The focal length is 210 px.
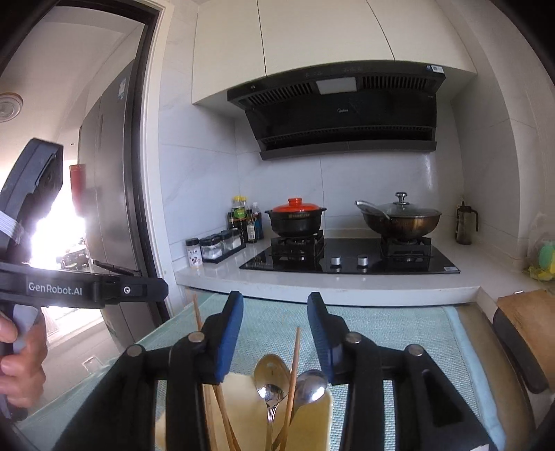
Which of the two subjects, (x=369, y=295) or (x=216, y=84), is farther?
(x=216, y=84)

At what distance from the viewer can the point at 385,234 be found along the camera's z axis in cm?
66.8

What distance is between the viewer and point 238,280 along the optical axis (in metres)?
0.647

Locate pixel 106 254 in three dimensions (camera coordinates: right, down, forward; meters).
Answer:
(-0.955, 0.082, 0.935)

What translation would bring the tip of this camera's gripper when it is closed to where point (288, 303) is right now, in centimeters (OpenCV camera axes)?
(3.9, 14.2, 45.0)

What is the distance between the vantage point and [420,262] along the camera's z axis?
1.916 ft

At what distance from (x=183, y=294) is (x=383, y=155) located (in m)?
1.100

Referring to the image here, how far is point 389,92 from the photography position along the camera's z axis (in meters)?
0.622

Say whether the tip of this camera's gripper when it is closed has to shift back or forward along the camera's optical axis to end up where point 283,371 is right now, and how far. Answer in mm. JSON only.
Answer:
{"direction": "forward", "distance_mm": 52}

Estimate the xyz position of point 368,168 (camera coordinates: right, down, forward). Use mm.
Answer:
(463, -353, 931)

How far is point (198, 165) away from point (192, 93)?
14.57 inches

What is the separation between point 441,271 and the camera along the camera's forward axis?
492mm

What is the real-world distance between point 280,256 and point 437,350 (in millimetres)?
627

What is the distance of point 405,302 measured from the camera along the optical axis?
0.458 m

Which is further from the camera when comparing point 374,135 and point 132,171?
point 374,135

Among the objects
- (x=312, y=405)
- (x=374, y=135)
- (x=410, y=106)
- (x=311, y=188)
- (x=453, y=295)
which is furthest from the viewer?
(x=311, y=188)

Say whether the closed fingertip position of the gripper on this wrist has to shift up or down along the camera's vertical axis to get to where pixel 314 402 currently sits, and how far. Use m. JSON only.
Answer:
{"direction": "down", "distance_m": 0.128}

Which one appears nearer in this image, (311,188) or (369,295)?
(369,295)

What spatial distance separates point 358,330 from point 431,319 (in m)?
0.195

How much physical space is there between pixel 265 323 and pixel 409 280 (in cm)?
40.8

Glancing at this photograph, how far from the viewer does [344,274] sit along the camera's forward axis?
0.607 metres

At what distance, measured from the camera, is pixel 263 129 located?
3.007 ft

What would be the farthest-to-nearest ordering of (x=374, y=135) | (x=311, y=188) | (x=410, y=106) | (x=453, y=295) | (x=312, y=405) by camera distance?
(x=311, y=188) > (x=374, y=135) > (x=410, y=106) > (x=453, y=295) > (x=312, y=405)

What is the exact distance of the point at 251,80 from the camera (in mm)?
663

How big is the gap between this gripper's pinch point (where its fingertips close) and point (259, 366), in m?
0.107

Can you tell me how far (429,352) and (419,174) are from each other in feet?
2.834

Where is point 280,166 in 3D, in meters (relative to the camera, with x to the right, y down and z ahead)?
(0.032, -0.394, 1.098)
